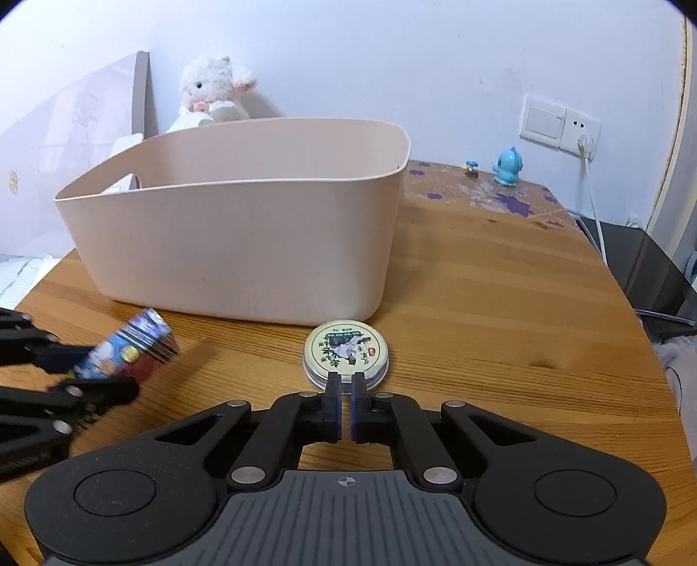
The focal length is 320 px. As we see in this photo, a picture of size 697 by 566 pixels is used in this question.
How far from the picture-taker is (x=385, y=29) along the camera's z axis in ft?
1.35

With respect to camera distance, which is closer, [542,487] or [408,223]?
[542,487]

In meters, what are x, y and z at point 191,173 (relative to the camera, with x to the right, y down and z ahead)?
(-0.185, -0.162, 0.343)

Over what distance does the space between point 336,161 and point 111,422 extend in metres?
0.32

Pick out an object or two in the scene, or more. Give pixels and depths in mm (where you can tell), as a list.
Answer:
- white plush lamb (214, 94): 446 mm
- round silver tin (345, 353): 185 mm
- small blue figurine (506, 168): 480 mm
- bin (244, 244): 178 mm
- white cable (595, 205)

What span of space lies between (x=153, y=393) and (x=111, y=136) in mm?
695

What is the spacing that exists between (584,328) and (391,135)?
0.849 ft

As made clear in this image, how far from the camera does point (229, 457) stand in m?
0.07

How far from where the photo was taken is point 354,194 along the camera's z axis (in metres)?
0.15

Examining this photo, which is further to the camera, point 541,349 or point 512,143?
point 512,143

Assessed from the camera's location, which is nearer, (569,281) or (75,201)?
(75,201)

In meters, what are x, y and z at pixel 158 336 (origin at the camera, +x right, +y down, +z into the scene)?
(-0.109, 0.017, 0.169)

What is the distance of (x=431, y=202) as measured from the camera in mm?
418

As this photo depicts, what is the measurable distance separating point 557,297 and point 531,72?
17.57 inches

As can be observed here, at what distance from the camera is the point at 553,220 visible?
408mm

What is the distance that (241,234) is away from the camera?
17.3 cm

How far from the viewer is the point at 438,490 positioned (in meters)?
0.05

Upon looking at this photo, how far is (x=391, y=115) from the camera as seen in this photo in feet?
1.71
